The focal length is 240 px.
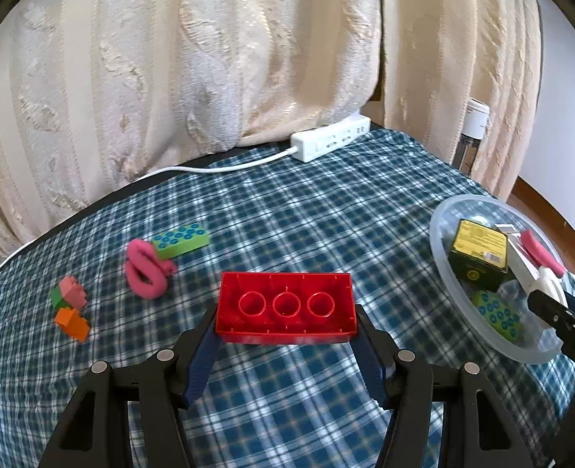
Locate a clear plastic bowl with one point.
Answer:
[438, 249]

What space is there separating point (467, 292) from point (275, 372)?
0.196 metres

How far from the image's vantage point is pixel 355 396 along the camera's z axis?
139 millimetres

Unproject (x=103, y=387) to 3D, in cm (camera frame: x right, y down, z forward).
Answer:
(-5.8, 4.7, 4.7)

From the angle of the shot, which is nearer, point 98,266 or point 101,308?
point 101,308

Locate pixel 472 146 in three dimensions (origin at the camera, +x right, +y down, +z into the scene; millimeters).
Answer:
(512, -249, 489)

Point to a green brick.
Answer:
[498,315]

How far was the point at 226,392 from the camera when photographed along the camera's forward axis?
0.147 meters

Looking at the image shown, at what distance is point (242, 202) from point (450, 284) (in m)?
0.255

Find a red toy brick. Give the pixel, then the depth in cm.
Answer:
[284,304], 10.5 cm

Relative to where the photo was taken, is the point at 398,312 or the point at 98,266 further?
the point at 98,266

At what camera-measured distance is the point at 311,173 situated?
1.148ft

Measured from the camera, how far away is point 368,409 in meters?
0.131

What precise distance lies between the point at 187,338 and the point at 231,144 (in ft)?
1.203

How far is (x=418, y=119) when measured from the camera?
0.476m

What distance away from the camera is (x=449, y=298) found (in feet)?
0.609

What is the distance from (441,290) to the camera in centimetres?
19.3

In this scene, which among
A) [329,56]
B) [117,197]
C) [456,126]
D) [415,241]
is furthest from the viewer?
[456,126]

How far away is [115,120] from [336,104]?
14.06 inches

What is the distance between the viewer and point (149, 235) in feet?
0.907
